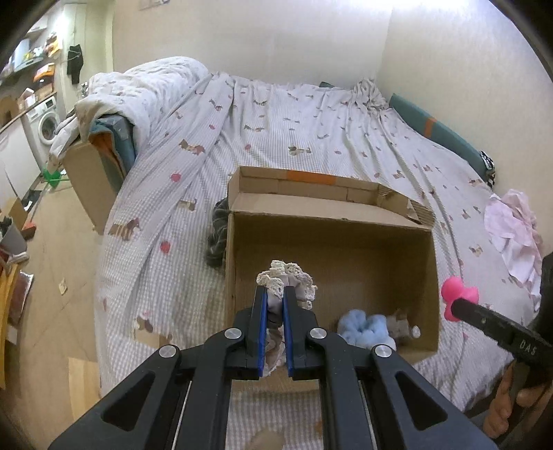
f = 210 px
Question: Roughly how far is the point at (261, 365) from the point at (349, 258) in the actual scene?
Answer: 291 mm

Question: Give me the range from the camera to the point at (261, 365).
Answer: 66 mm

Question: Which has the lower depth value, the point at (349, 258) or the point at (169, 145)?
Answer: the point at (349, 258)

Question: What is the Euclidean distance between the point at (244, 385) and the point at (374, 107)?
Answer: 1631 mm

